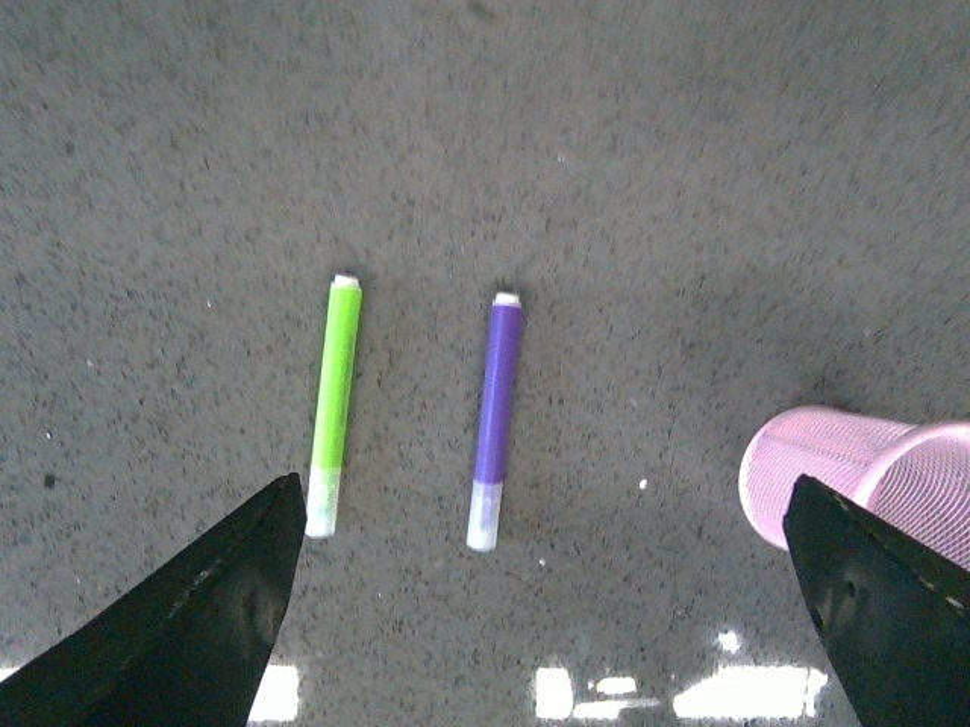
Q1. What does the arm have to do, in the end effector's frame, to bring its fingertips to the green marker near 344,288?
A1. left by 0.077 m / down by 0.044 m / forward by 0.201 m

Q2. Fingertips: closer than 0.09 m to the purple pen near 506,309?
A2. no

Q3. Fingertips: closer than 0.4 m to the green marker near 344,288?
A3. yes

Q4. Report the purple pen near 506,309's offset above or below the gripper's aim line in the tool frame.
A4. down by 0.056 m

